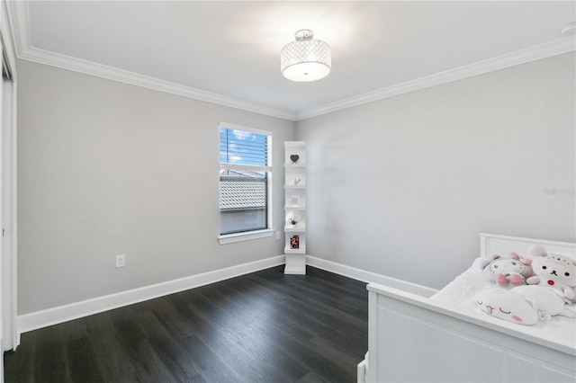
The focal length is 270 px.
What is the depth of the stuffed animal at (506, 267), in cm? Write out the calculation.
Opposite edges: (480, 267), (531, 261)
True size: about 34.3 cm
Size in pixels = sqrt((531 - 480)^2 + (267 - 261)^2) = 51 px
Distance = focal length * true size / size in pixels = 270 * 34.3 / 51 = 181.6 cm
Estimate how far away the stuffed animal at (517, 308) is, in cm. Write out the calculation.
Opposite edges: (476, 294), (550, 319)
True size: about 36.6 cm
Size in pixels = sqrt((550 - 476)^2 + (319 - 294)^2) = 78 px
Distance = focal length * true size / size in pixels = 270 * 36.6 / 78 = 126.7 cm
